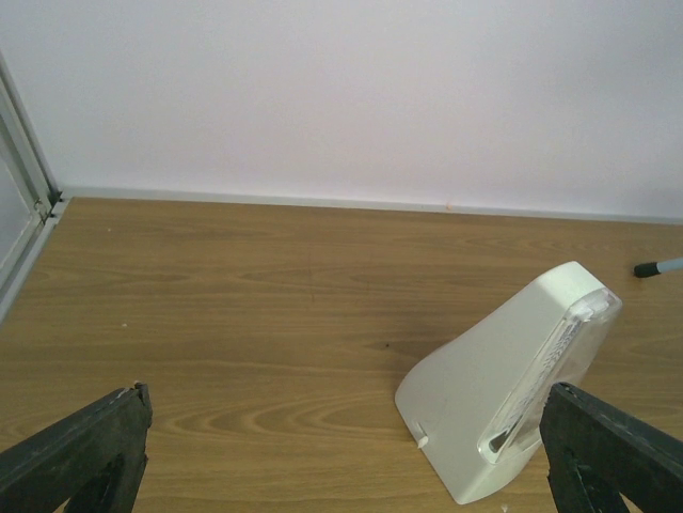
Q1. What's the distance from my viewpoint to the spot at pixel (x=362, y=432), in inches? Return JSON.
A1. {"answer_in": 14.2}

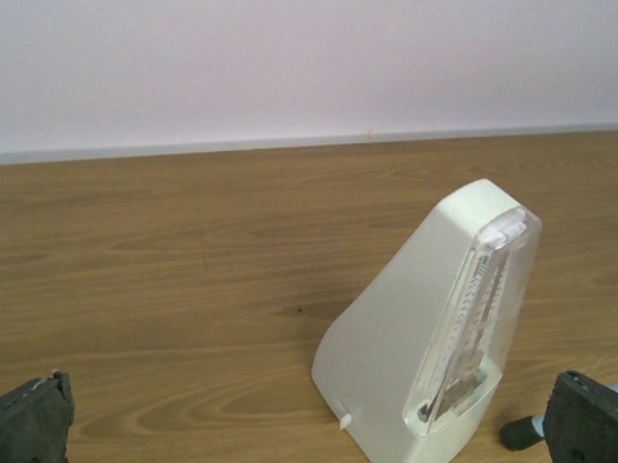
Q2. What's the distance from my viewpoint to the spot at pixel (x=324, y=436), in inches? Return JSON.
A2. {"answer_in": 13.9}

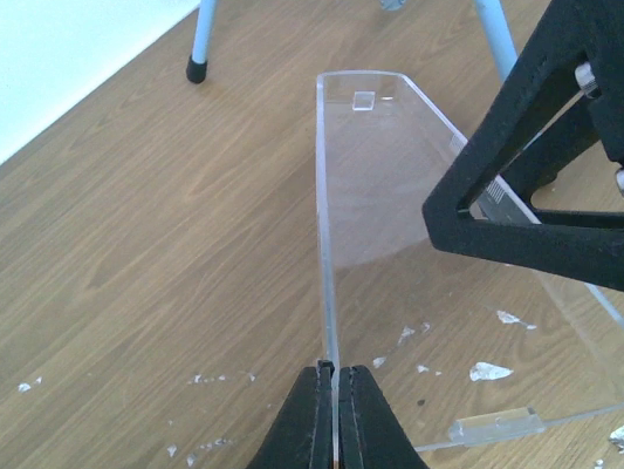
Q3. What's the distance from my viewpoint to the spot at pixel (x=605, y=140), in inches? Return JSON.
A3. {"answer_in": 3.2}

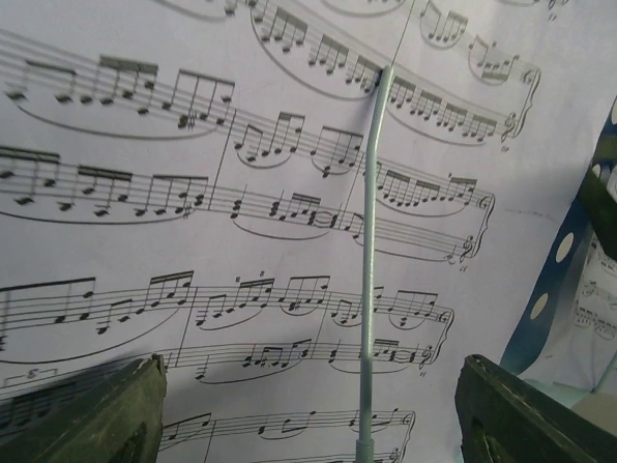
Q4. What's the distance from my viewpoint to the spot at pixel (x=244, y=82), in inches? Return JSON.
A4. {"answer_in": 3.6}

